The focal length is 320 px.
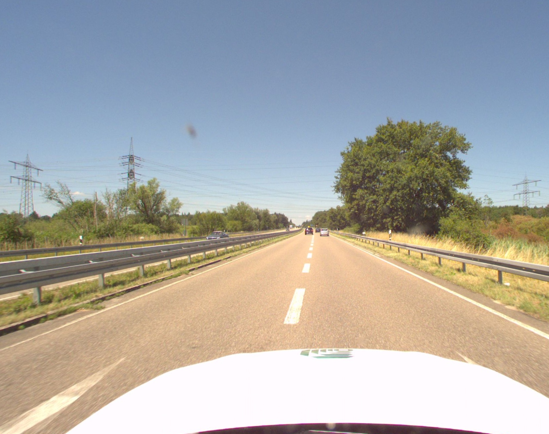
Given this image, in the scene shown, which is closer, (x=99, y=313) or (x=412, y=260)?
(x=99, y=313)

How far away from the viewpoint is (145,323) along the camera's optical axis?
5.75m

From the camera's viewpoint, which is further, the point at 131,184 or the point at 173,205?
the point at 173,205

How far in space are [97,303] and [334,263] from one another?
8850 mm

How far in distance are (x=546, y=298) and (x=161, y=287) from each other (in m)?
9.02

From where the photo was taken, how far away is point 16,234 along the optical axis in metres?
31.5

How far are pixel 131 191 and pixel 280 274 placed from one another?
180 ft

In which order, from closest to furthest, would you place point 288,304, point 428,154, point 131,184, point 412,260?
1. point 288,304
2. point 412,260
3. point 428,154
4. point 131,184

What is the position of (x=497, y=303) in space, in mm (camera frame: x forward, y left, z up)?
(5651, -4317, -1640)

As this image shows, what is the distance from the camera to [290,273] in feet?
36.1

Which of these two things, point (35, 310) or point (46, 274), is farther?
point (46, 274)

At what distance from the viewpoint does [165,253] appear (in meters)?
12.3

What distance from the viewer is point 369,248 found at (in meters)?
22.2

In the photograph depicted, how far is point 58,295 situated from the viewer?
7945 millimetres

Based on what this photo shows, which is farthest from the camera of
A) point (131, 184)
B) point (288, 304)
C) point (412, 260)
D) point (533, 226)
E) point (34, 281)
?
point (131, 184)

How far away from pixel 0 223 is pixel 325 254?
2811cm

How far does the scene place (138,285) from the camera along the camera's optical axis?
9408 mm

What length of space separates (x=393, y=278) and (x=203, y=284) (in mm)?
5523

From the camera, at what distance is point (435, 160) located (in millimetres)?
34064

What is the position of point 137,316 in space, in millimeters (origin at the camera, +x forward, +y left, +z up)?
(6191, 2383, -1768)

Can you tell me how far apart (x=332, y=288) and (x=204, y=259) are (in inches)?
395

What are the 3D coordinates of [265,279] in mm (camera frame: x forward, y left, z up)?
(10044, 197, -1876)

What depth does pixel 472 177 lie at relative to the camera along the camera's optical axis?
39.2 meters
